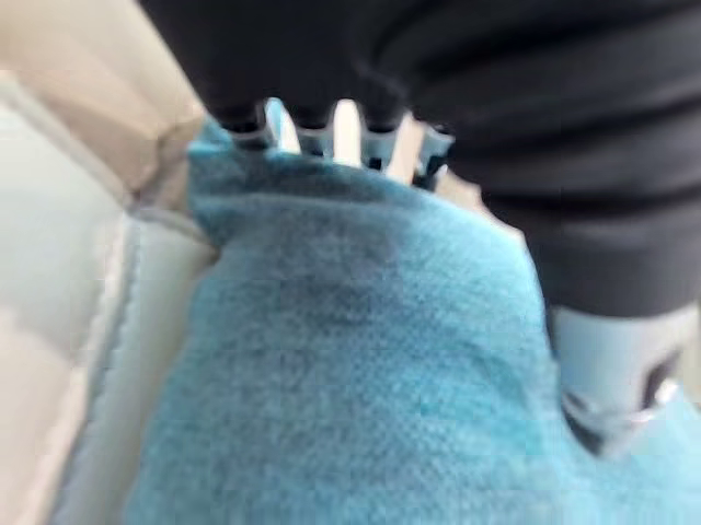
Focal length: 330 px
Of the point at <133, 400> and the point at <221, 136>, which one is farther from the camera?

point at <221, 136>

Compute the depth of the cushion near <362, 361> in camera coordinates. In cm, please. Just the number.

8.3

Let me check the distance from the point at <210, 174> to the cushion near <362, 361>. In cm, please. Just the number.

8.4

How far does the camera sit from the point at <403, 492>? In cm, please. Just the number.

6.7

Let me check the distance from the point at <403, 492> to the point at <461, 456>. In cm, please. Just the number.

1.5

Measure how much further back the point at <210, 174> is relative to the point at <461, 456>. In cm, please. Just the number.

4.4

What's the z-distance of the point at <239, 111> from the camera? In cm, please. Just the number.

8.7

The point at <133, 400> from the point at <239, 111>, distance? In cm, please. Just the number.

8.7

